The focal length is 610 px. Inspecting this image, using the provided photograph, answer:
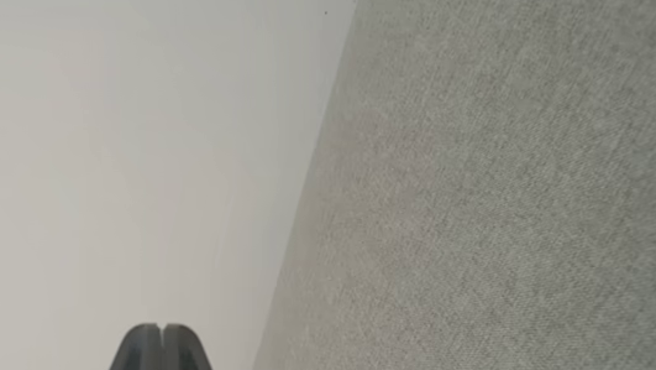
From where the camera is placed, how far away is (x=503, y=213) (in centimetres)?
22.3

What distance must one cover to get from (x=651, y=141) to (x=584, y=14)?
0.151 feet

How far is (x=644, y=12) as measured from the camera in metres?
0.18

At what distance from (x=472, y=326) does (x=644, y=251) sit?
0.07m

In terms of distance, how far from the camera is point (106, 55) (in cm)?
48.9

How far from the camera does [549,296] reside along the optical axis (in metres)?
0.20

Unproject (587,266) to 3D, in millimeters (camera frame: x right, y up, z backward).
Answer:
(68, -23, -188)

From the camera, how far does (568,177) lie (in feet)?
0.65

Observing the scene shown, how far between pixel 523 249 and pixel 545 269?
1.1 centimetres

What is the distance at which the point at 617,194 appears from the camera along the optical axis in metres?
0.18

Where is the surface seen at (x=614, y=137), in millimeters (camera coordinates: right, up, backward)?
(72, 12, -185)

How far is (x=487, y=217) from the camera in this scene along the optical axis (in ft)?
0.75

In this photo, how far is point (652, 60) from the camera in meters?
0.18

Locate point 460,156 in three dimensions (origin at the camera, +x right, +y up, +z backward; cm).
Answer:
(4.7, 1.0, -24.8)

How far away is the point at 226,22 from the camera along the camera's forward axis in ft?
1.71
